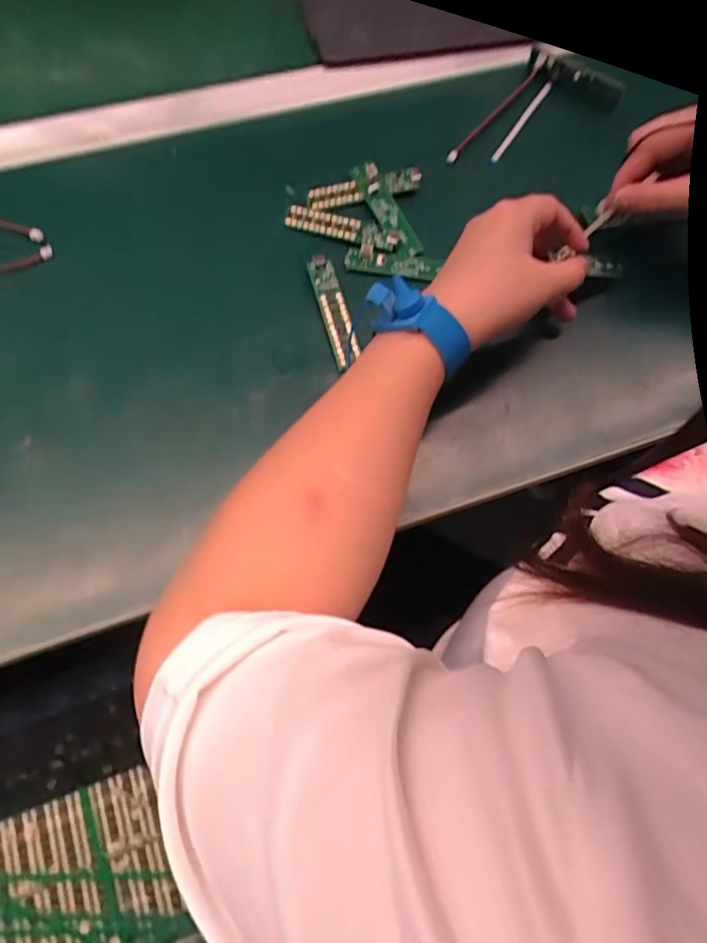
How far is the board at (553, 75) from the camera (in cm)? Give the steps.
Endpoints: (447, 162), (616, 79)
Real size ~ 15.2 cm
Apparent size = sqrt((616 - 447)**2 + (162 - 79)**2) = 188 px
Focal length ~ 560 px
Depth = focal length * real size / apparent size = 560 * 15.2 / 188 = 45.3 cm
